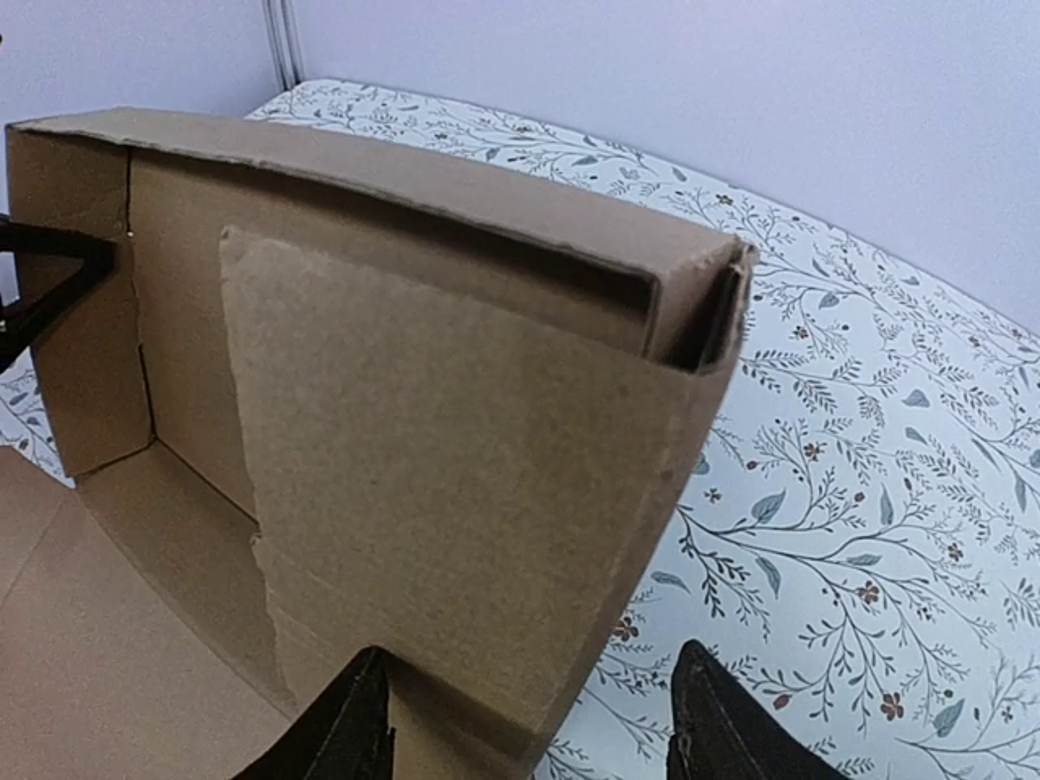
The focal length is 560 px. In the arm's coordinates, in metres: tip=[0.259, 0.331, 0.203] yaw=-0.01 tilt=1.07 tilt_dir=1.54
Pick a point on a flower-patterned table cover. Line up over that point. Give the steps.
Flower-patterned table cover: at (850, 548)
Spot straight below the gripper: (519, 718)
Gap right in the picture ≈ 0.216 m
Gap up in the picture ≈ 0.081 m
Picture right, in the arm's axes = (cos(yaw), sin(yaw)) = (cos(-0.01), sin(-0.01)) = (1.000, -0.010)
Picture up, in the arm's axes = (-sin(yaw), cos(yaw)) = (0.010, 1.000)
Move = gap right × picture right + gap up × picture up = 0.216 × (1.000, -0.010) + 0.081 × (0.010, 1.000) = (0.217, 0.079) m
Goal = tip + move = (0.259, 0.331) + (0.217, 0.079) = (0.476, 0.410) m
Distance to move = √(0.217² + 0.079²) = 0.231 m
Lined up before moving (within 0.02 m)? 0.231 ≥ 0.02, so no
